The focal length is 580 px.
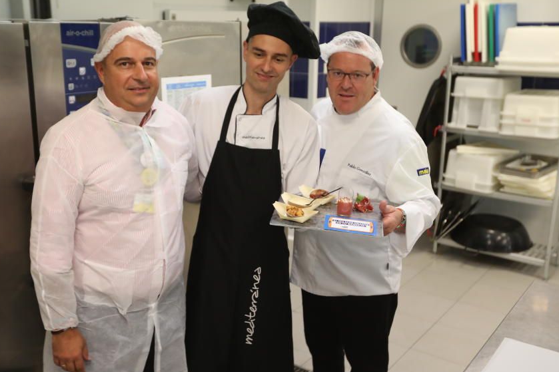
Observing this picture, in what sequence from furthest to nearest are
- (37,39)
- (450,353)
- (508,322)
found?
(450,353)
(37,39)
(508,322)

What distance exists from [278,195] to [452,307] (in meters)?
2.13

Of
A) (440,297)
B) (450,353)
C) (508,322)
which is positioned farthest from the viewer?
(440,297)

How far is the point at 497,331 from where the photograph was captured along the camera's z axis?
1.45 m

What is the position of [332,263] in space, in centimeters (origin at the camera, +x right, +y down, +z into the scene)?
(18, 27, 202)

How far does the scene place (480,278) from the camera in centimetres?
398

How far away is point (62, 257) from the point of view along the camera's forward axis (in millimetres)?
1468

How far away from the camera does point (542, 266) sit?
4225mm

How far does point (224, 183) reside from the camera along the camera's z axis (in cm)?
177

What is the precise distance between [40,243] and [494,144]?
3.65 meters

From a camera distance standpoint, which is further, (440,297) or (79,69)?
(440,297)

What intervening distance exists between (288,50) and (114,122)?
0.57 meters

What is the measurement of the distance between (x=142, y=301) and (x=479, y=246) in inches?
120

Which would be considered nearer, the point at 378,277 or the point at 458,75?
the point at 378,277

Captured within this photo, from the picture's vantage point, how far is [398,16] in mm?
4696

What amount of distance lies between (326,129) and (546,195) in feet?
7.90

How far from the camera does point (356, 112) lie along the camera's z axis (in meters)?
2.04

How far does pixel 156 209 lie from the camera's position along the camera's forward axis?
1.58 m

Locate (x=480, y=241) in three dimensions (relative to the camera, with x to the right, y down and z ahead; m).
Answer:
(1.39, 0.39, 4.09)

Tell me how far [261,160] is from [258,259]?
308 mm

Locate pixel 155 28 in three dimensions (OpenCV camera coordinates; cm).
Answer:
(-47, -60, 222)

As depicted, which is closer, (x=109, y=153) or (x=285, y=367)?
(x=109, y=153)

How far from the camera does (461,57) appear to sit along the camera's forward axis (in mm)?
4206
